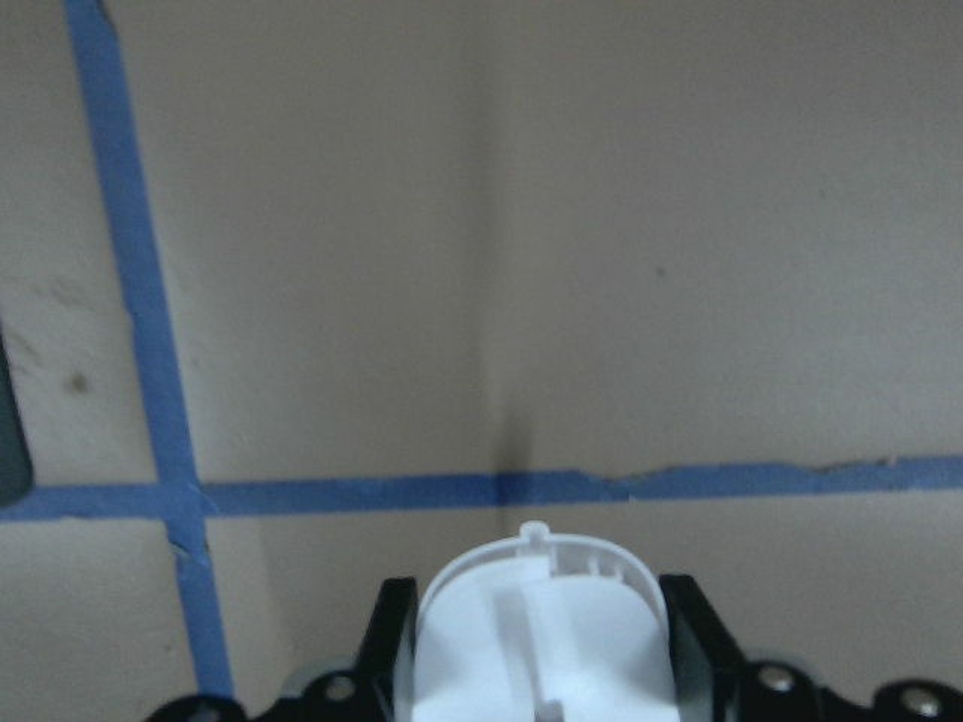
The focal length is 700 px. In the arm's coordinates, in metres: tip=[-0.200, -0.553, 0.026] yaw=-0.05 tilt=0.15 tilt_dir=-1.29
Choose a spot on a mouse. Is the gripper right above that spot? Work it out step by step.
Mouse: at (534, 634)
Going straight down, the gripper lands at: (536, 612)
Error right in the picture ≈ -0.002 m
Error up in the picture ≈ 0.010 m (as if seen from straight overhead; perspective puts the point's pixel below the landing spot)
Picture right, in the arm's axes = (cos(yaw), sin(yaw)) = (cos(-0.05), sin(-0.05)) = (0.999, -0.050)
Picture up, in the arm's axes = (-sin(yaw), cos(yaw)) = (0.050, 0.999)
Move = error right × picture right + error up × picture up = -0.002 × (0.999, -0.050) + 0.010 × (0.050, 0.999) = (-0.001, 0.010) m
Target = tip + move = (-0.200, -0.553) + (-0.001, 0.010) = (-0.201, -0.543) m
Length of the move = √((-0.001)² + 0.010²) = 0.010 m
Lined up (within 0.02 m)? 0.010 < 0.02, so yes
